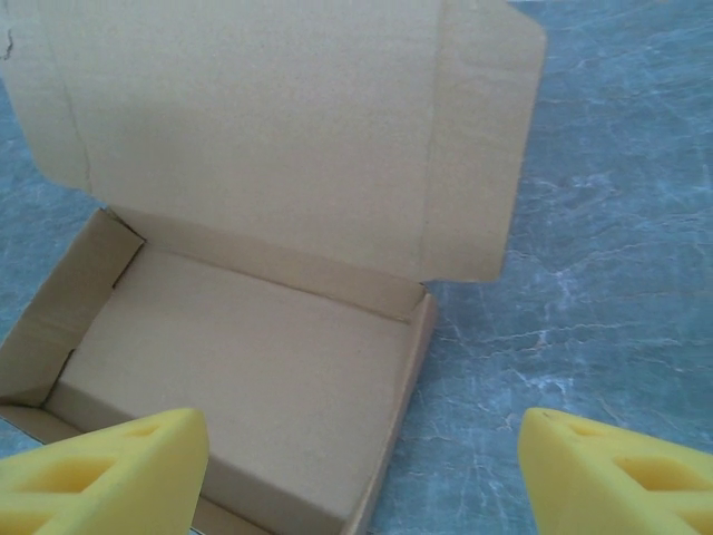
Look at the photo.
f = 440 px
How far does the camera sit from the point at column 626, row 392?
25 cm

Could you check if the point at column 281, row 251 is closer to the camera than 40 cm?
yes

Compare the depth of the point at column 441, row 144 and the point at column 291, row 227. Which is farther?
the point at column 291, row 227

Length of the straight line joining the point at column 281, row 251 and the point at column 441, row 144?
14 cm

